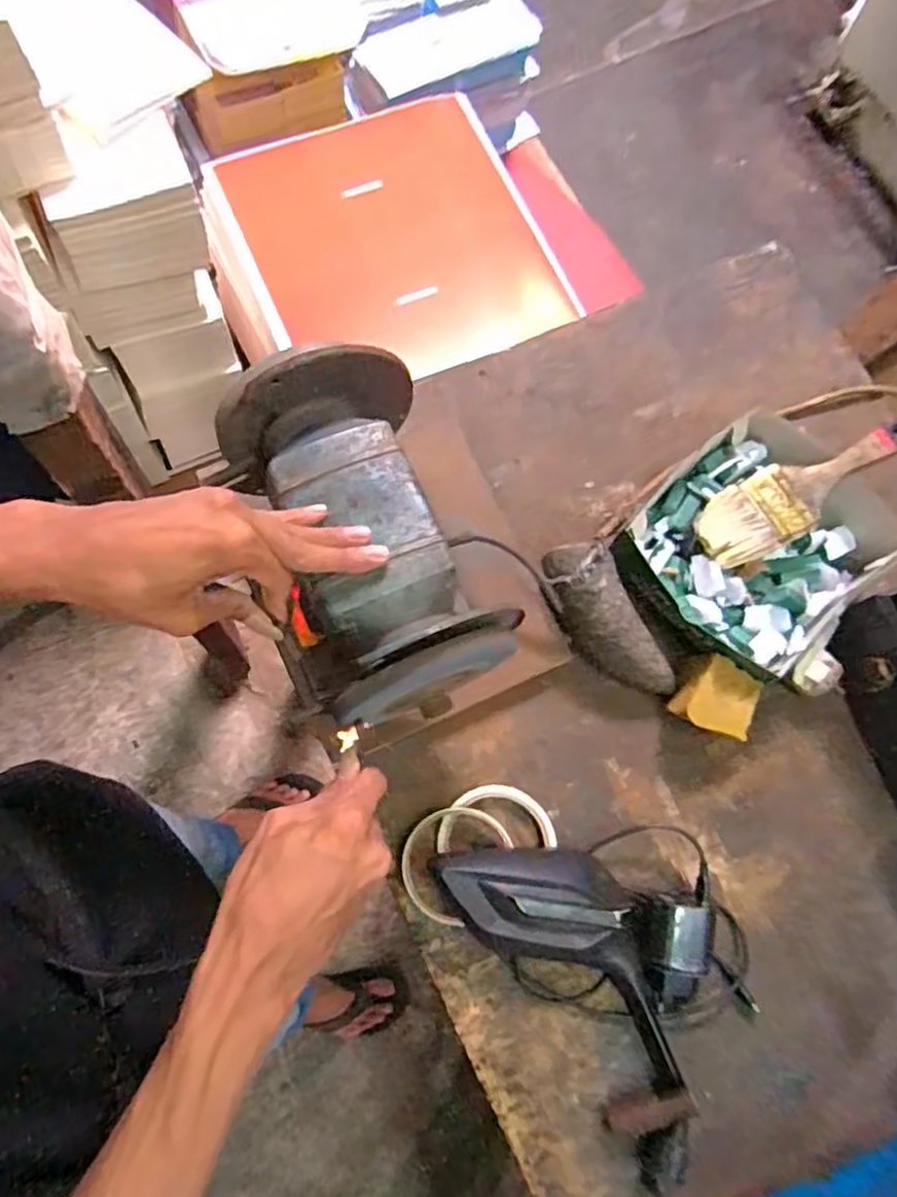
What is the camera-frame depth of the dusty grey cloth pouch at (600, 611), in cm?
53.5
